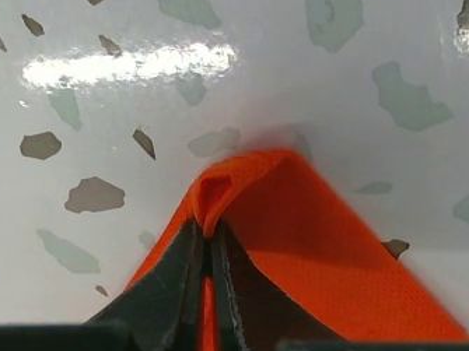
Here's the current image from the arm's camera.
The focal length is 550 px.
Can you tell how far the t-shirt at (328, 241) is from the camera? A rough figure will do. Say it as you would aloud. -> Fourteen centimetres
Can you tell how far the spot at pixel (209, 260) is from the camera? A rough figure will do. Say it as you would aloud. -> Twelve centimetres
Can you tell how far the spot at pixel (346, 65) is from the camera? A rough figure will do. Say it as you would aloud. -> Twelve centimetres
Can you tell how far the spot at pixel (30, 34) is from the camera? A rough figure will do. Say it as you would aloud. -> Thirteen centimetres
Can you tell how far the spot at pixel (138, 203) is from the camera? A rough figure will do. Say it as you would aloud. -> Fifteen centimetres
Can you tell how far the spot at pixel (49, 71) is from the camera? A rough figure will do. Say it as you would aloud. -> Thirteen centimetres
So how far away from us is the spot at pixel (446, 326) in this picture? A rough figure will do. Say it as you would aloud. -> Fifteen centimetres
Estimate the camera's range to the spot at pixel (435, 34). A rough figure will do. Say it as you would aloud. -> Eleven centimetres
